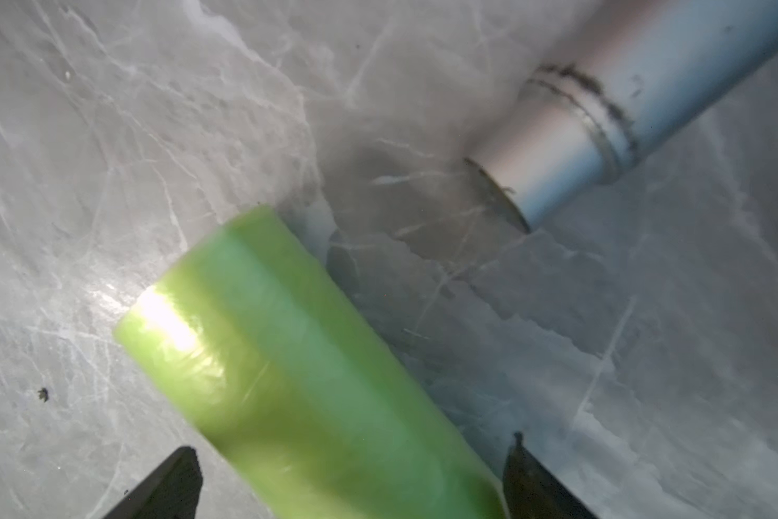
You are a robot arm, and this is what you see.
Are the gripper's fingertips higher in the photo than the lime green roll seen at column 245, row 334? No.
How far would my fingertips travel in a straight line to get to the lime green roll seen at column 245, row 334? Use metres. Close to 0.047 metres.
